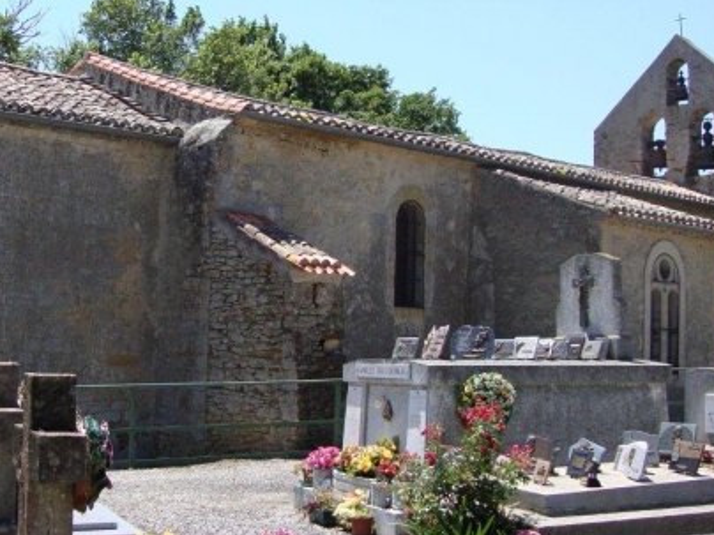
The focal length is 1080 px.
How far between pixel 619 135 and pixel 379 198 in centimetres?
1514

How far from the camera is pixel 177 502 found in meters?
11.3

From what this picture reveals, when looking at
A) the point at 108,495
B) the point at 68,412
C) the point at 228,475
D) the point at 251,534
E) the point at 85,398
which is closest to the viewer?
the point at 68,412

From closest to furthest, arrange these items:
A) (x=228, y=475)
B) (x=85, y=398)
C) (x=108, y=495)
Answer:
(x=108, y=495)
(x=228, y=475)
(x=85, y=398)

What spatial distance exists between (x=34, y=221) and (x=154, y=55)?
25.1m

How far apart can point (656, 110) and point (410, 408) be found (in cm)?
2300

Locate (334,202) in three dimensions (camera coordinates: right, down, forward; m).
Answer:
(-0.38, -1.10, 18.21)

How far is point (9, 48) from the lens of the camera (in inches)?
1297

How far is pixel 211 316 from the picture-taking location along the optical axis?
16337 mm

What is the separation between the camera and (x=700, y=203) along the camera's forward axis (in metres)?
26.7

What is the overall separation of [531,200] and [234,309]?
6346 mm

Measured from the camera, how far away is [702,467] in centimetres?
1083

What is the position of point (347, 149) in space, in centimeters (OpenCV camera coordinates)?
(-17, -201, 1845)

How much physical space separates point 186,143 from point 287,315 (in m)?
3.38

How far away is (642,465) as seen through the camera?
9944mm

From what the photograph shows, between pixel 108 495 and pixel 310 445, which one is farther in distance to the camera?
pixel 310 445

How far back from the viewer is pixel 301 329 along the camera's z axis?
15.6 m

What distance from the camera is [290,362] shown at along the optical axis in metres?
15.6

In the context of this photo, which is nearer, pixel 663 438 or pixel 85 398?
pixel 663 438

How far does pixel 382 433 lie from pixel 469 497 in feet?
9.08

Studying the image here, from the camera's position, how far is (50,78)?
17.6 m

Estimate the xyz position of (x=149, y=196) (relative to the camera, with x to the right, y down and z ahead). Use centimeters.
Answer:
(-329, -112, 1692)

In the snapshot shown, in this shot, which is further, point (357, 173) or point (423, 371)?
point (357, 173)
